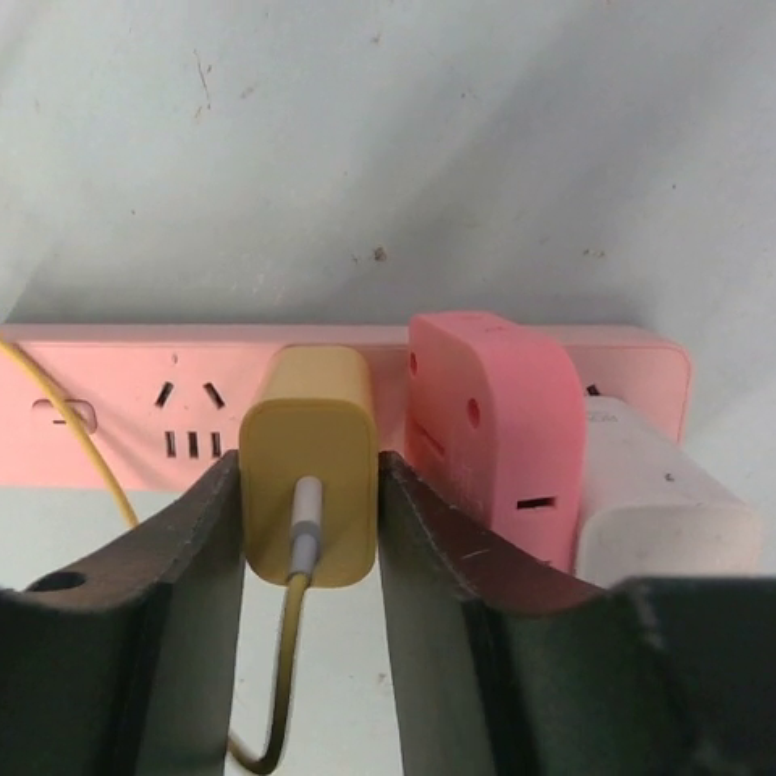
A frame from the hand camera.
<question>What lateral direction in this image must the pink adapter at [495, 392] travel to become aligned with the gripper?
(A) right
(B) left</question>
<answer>(B) left</answer>
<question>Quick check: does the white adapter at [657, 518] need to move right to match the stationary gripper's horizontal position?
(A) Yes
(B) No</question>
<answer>(B) No</answer>
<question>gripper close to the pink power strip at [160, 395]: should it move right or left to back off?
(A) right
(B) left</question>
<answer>(A) right</answer>
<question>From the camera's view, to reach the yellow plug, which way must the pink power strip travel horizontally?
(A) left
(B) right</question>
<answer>(B) right</answer>
